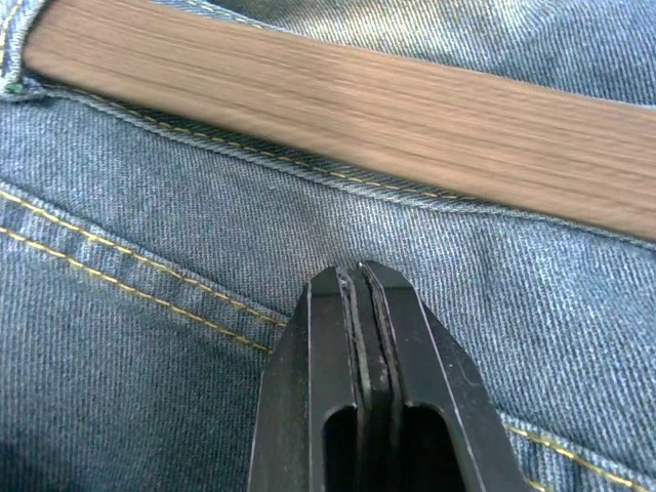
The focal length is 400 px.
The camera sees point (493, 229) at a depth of 4 inches.
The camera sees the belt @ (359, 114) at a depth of 4 inches.
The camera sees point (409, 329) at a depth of 3 inches.
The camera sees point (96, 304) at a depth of 4 inches.
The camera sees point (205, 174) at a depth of 4 inches.
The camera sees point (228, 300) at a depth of 4 inches.
